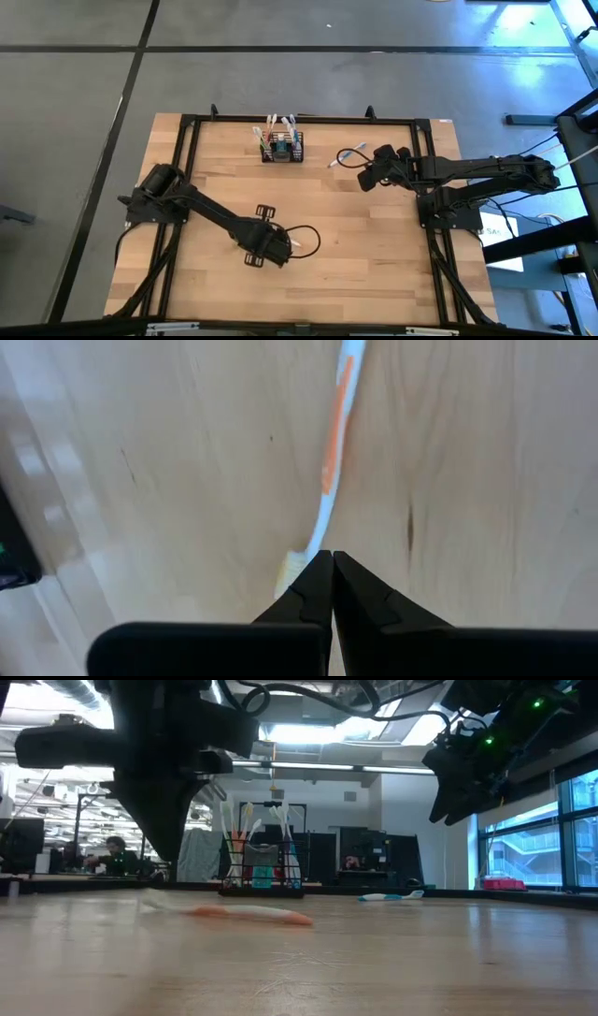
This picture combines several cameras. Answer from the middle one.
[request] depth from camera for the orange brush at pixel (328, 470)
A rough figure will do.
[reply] The depth is 6 inches.
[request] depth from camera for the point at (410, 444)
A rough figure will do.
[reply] The depth is 5 inches.
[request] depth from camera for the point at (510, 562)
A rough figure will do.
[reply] The depth is 5 inches.
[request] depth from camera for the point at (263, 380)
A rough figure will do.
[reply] The depth is 6 inches.
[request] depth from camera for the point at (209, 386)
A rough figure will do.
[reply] The depth is 6 inches.
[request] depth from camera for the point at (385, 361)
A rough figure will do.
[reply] The depth is 5 inches.
